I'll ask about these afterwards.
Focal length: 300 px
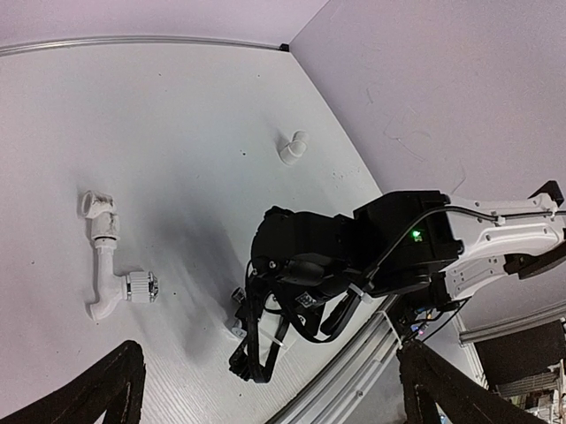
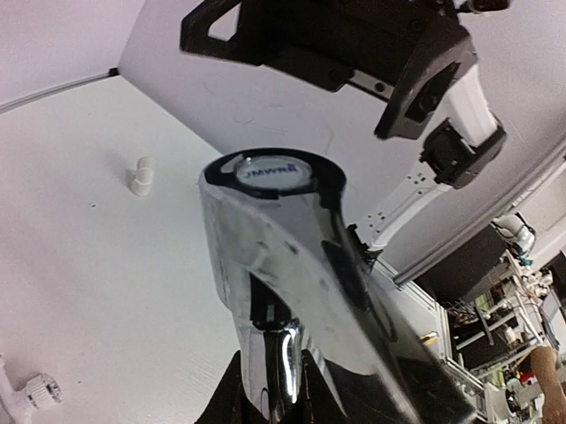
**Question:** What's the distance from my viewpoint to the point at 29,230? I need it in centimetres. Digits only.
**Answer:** 34.3

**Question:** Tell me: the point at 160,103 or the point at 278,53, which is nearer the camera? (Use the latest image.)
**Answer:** point at 278,53

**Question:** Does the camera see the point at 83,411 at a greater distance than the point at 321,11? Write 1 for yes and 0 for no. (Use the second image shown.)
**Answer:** 1

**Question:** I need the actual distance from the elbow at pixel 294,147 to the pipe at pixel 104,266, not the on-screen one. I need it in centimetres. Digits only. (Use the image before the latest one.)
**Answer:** 40.5

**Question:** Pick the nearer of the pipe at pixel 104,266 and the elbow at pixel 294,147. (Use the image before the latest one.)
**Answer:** pipe

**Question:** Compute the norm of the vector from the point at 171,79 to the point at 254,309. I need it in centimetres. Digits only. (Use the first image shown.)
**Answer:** 45.3

